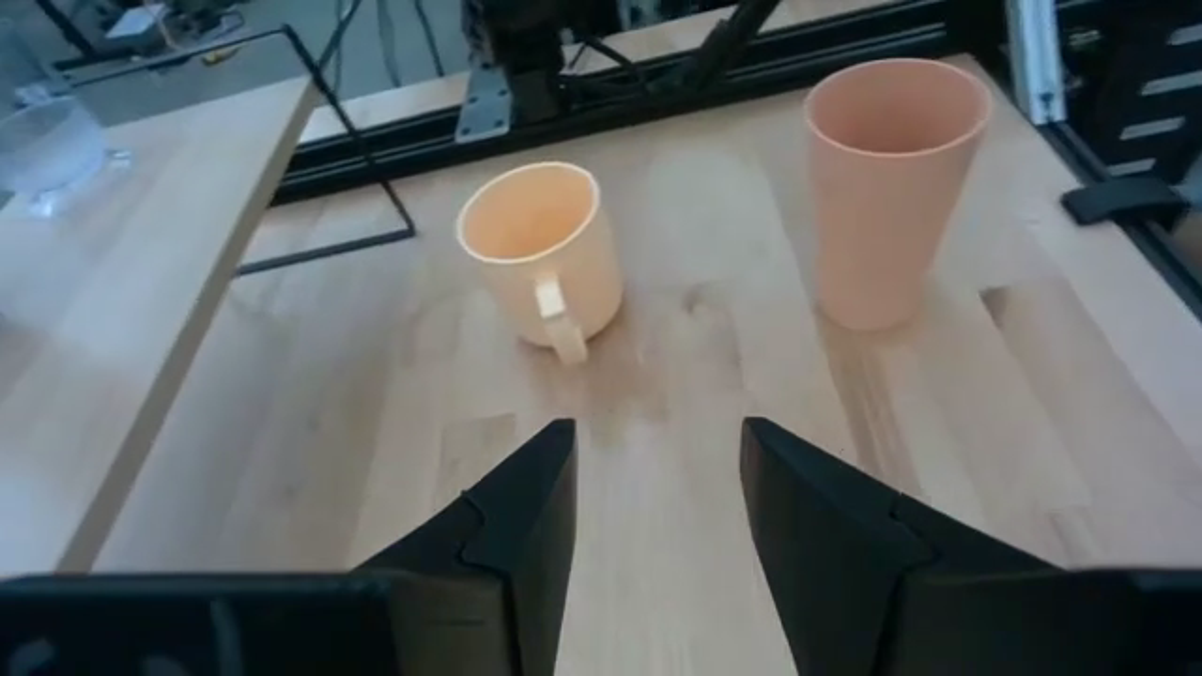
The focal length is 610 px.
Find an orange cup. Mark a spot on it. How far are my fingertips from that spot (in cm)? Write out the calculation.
Where the fingertips would meet: pixel (662, 450), depth ≈ 11.0 cm
Orange cup: pixel (893, 188), depth ≈ 26.5 cm
Ahead = object depth - fingertip depth = 26.5 - 11.0 = 15.5 cm
Right of the fingertips ≈ 11.6 cm
Down from the fingertips ≈ -8.7 cm
Distance = sqrt(ahead^2 + right^2 + down^2) = sqrt(15.5^2 + 11.6^2 + (-8.7)^2) = 21.2 cm
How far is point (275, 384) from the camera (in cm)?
44.5
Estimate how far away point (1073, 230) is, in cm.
36.5
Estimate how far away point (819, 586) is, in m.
0.08
